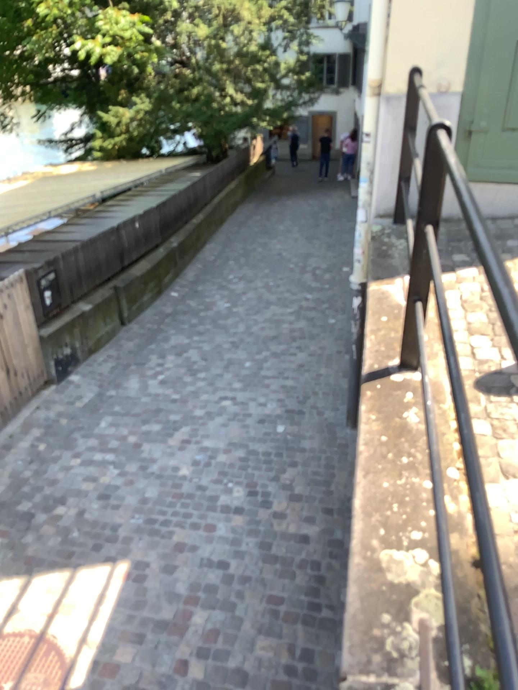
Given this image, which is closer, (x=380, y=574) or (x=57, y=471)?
(x=380, y=574)

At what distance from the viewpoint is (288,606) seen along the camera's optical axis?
325 cm

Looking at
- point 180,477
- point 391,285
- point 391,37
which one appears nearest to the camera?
point 391,285

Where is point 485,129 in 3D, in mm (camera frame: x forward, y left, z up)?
(3453, -1378, 1307)

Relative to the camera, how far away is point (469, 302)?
2812 mm

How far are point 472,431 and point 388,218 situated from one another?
232 cm

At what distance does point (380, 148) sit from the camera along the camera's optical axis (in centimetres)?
378

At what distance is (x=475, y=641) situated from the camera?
1.35m

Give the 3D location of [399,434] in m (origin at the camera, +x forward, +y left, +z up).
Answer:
(1.97, -0.48, -0.32)

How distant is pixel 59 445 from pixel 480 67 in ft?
14.0

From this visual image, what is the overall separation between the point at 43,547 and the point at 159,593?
0.93 m

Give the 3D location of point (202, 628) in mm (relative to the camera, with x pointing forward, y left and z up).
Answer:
(3119, 319, -1575)

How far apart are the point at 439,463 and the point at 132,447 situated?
3.46 m

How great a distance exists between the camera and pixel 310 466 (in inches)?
176

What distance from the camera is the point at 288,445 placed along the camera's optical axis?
4770 millimetres

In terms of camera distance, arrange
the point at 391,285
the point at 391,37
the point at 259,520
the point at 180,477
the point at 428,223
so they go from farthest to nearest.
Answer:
the point at 180,477 → the point at 259,520 → the point at 391,37 → the point at 391,285 → the point at 428,223

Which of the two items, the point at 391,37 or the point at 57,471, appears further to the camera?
the point at 57,471

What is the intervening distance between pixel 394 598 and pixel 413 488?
406mm

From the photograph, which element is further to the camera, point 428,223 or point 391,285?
point 391,285

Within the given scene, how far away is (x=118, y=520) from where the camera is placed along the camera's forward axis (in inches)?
156

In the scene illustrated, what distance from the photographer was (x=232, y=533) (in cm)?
381

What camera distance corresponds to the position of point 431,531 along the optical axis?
5.29ft

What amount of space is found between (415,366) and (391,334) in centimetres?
25
